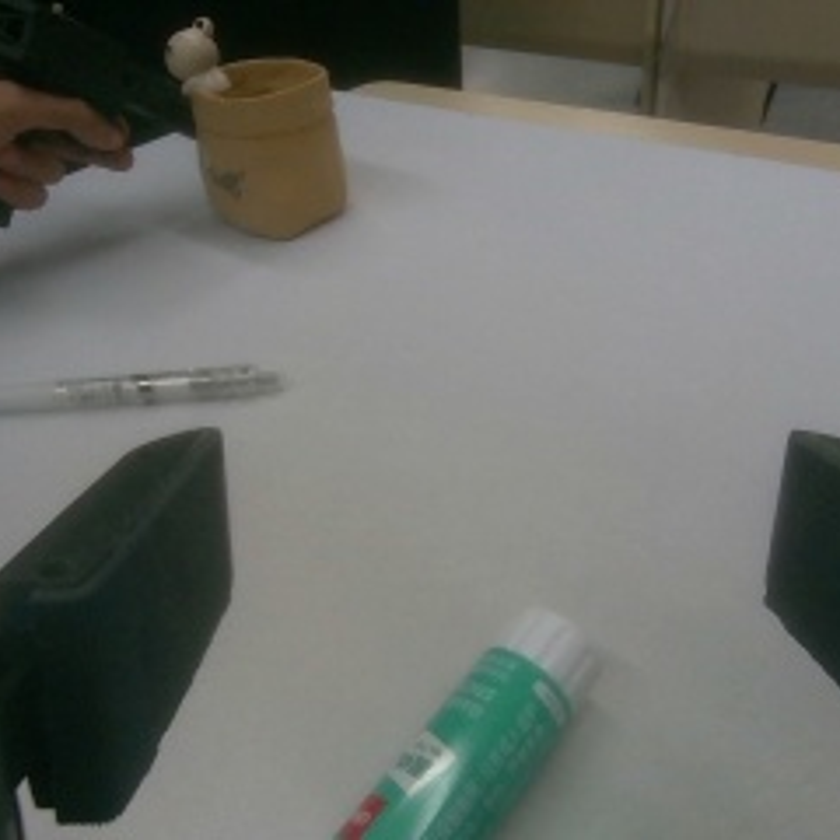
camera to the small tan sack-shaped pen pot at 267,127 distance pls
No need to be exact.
38 cm or so.
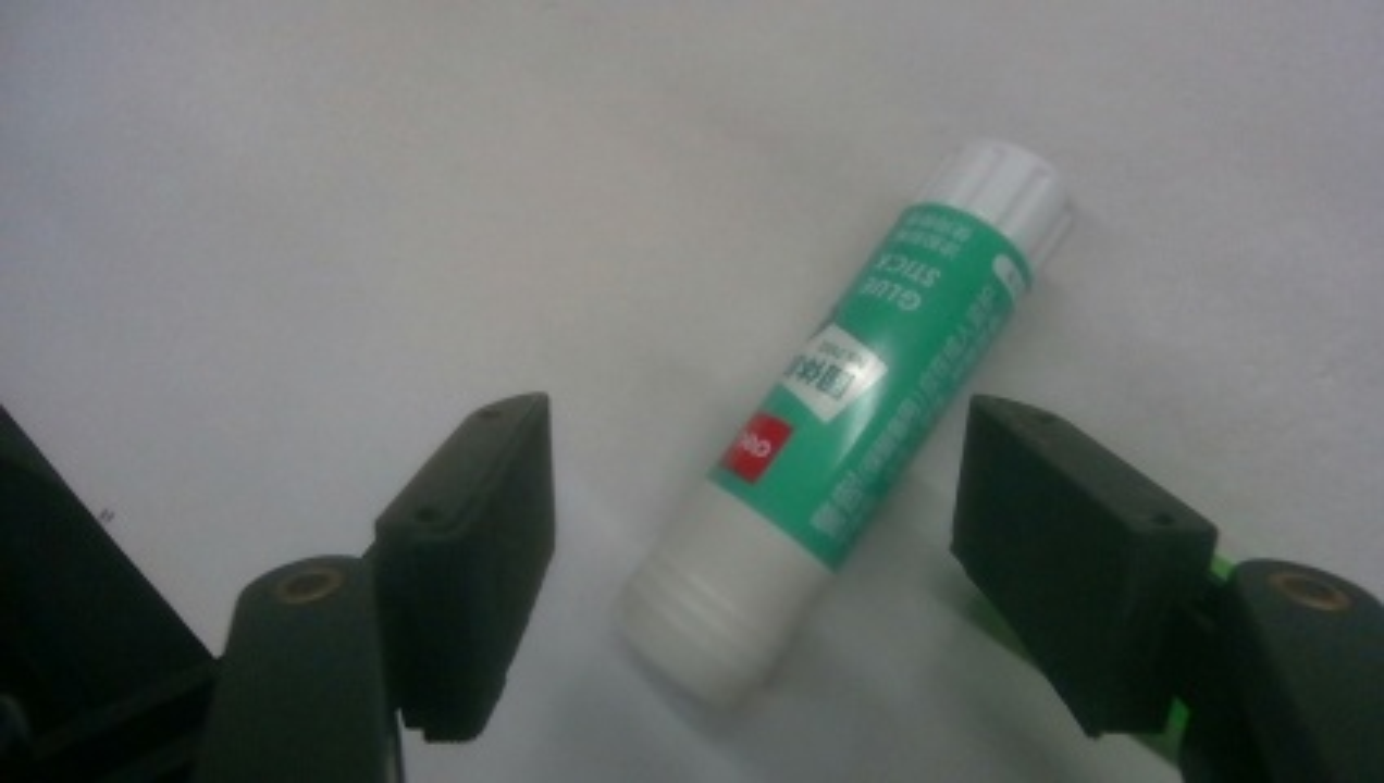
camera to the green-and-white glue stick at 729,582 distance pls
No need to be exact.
10 cm or so.
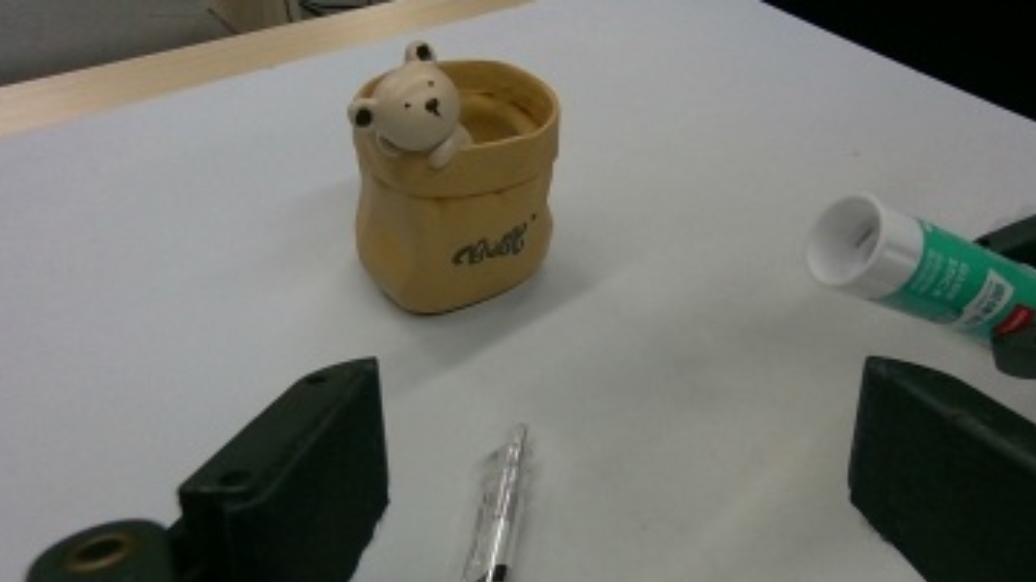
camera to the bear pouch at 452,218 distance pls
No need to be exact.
23 cm or so.
